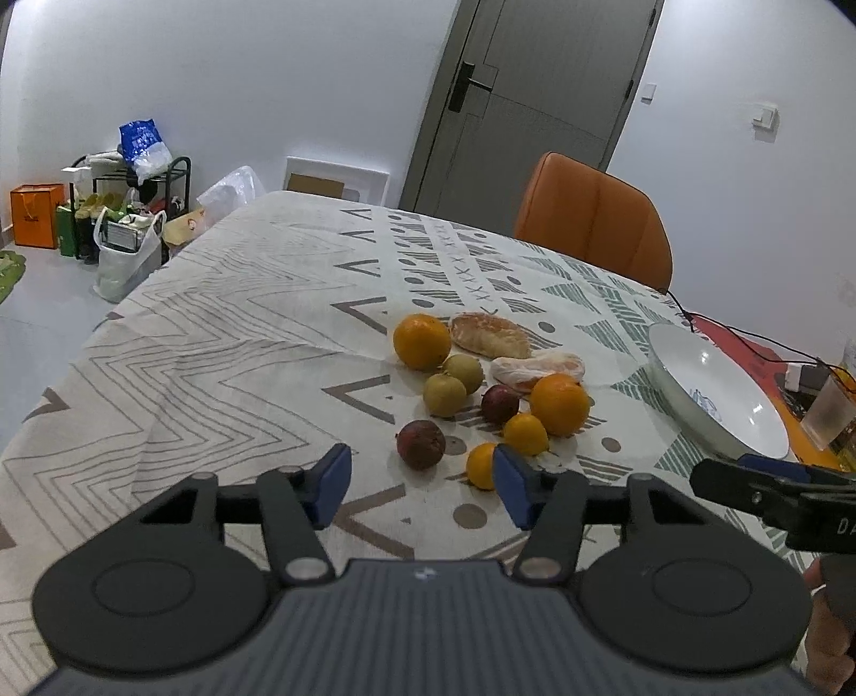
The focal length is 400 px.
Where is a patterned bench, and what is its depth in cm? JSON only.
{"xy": [225, 342], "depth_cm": 23.2}
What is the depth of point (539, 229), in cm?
75.0
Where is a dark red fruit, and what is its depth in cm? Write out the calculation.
Location: (420, 444)
Edges: (406, 424), (436, 464)
Size in pixels = √((436 - 406)² + (464 - 424)²) = 50 px
Real size ≈ 2.5 cm
Distance = focal length · real size / size in pixels = 400 · 2.5 / 50 = 20.0 cm
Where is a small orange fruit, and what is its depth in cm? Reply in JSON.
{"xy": [481, 464], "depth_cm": 19.5}
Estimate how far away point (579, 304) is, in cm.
43.9
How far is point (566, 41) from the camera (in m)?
1.233
